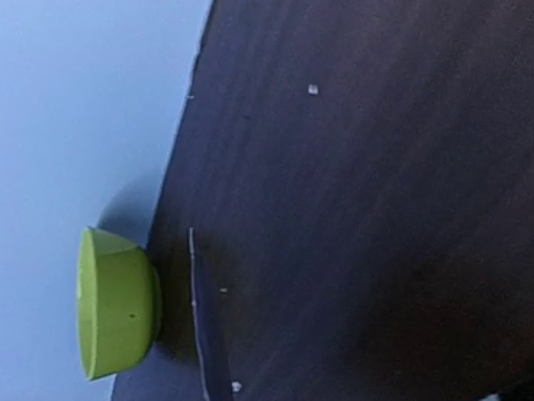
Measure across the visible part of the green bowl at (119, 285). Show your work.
Real span ≈ 9.3 cm
Edge pixels: (118, 236), (118, 371)
Span in pixels = 371 - 236 = 135 px
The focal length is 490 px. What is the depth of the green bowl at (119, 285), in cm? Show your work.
Distance from the camera = focal length * real span / span in pixels = 490 * 9.3 / 135 = 33.8 cm
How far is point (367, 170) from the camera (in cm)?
14.6
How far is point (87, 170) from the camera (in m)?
0.345
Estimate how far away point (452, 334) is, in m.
0.112
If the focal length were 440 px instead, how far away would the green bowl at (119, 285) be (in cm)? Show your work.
Distance from the camera = focal length * real span / span in pixels = 440 * 9.3 / 135 = 30.3 cm
